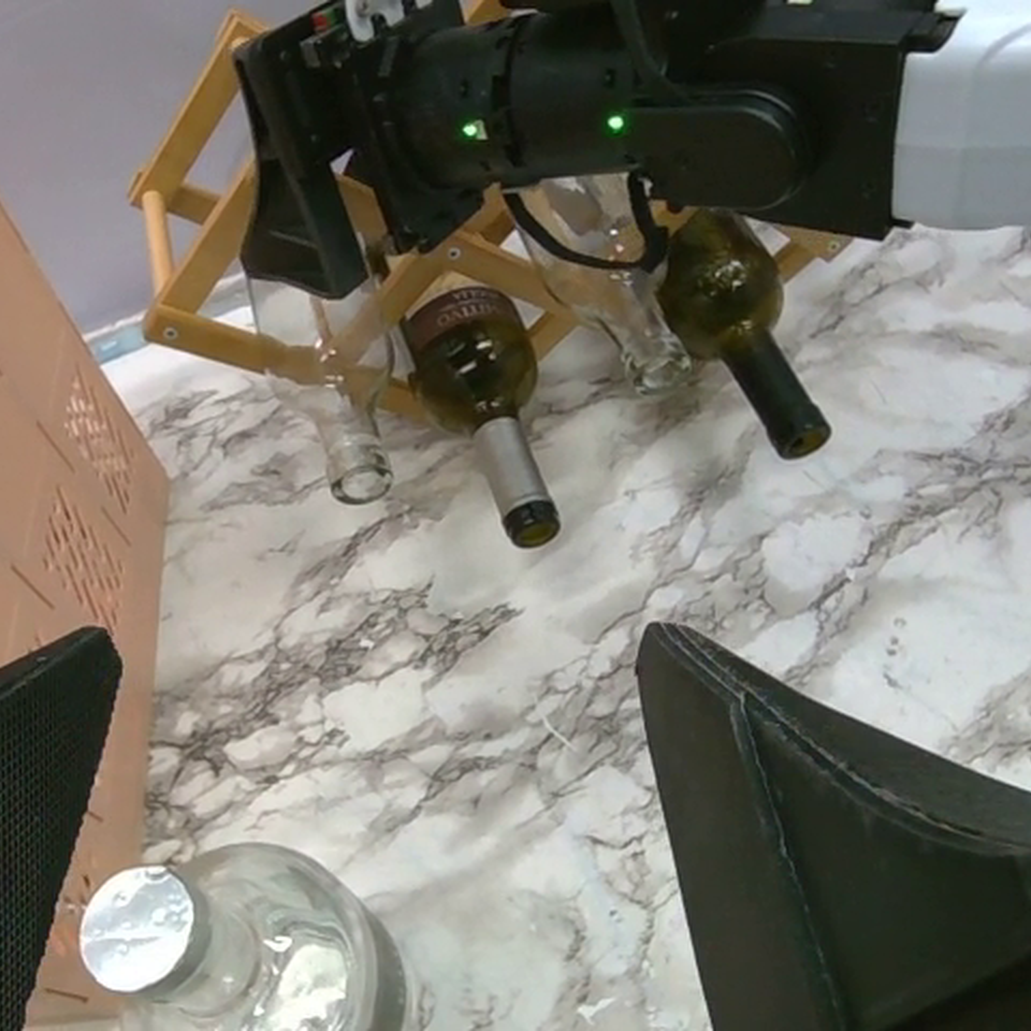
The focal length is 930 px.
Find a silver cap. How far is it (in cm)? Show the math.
Location: (147, 933)
Edge pixels: (100, 890), (178, 967)
Size in pixels = √((178 − 100)² + (967 − 890)²) = 110 px
Actual size ≈ 3.1 cm
Distance = focal length × actual size / size in pixels = 930 × 3.1 / 110 = 26.2 cm
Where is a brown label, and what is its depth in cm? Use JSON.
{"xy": [460, 316], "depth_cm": 51.4}
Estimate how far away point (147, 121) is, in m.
0.609
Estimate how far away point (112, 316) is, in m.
0.714
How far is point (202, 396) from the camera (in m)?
0.664
